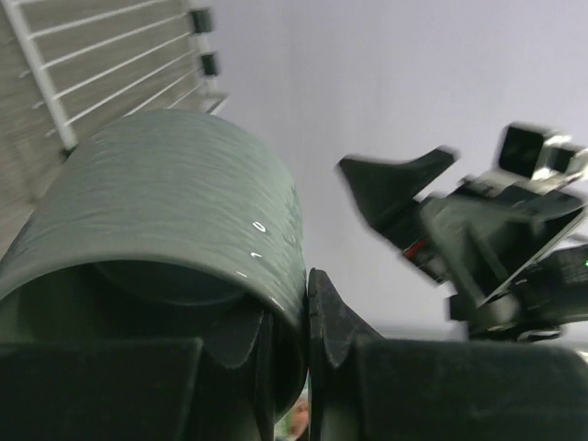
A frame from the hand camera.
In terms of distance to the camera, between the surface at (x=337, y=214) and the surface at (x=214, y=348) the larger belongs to the surface at (x=337, y=214).
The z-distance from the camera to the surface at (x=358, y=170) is 307 mm.
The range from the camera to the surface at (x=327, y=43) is 638 mm.
